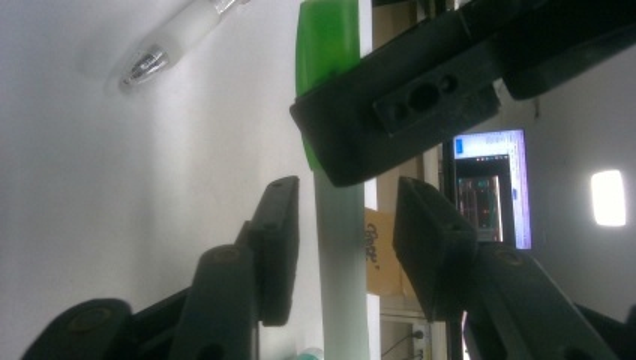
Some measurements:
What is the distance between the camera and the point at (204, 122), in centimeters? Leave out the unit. 13.7
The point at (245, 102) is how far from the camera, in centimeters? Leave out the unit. 16.7
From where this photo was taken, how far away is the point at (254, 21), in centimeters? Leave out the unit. 17.9
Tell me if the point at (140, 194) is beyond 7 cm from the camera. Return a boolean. True
